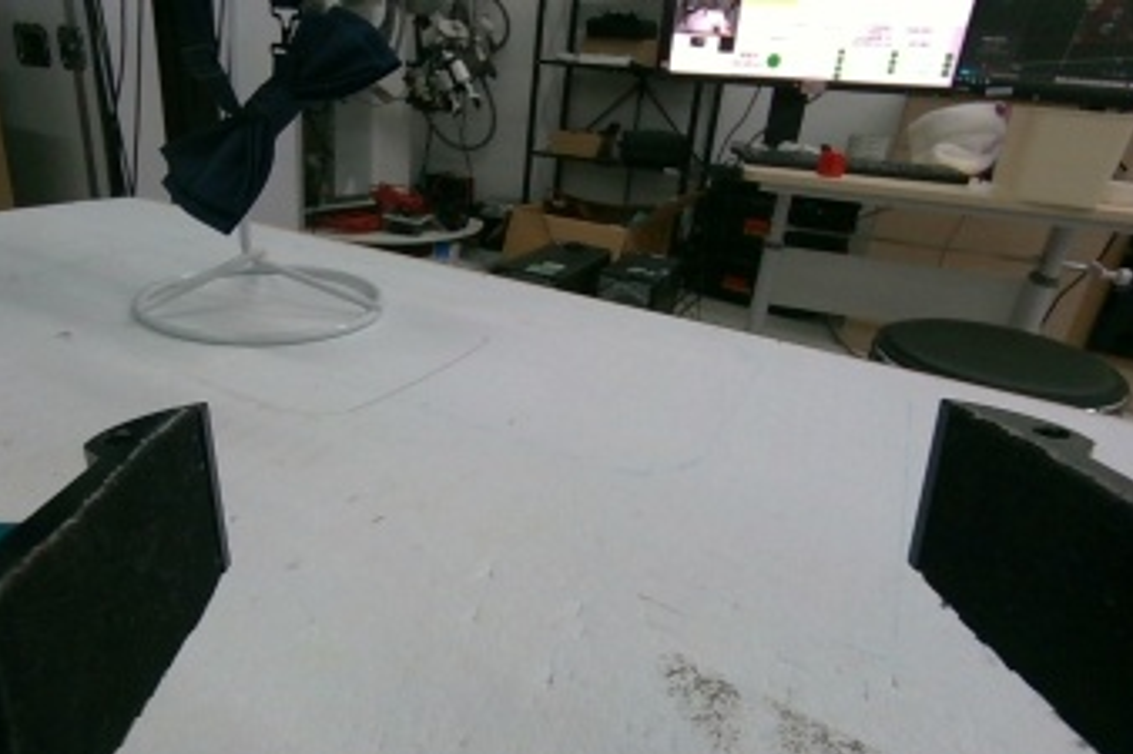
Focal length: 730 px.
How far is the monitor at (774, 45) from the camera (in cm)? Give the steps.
True size ~ 57.2 cm
Edges: (668, 45), (960, 45)
Size in pixels = 960 - 668 = 292 px
Depth = focal length * true size / size in pixels = 730 * 57.2 / 292 = 143.0 cm
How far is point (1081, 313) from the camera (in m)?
2.001
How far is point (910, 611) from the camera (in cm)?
21.0
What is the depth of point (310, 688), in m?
0.170
